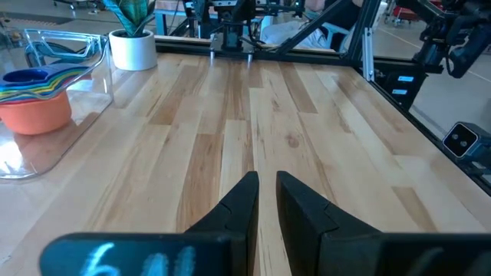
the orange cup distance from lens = 336 millimeters.
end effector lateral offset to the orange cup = 304 millimeters to the left.
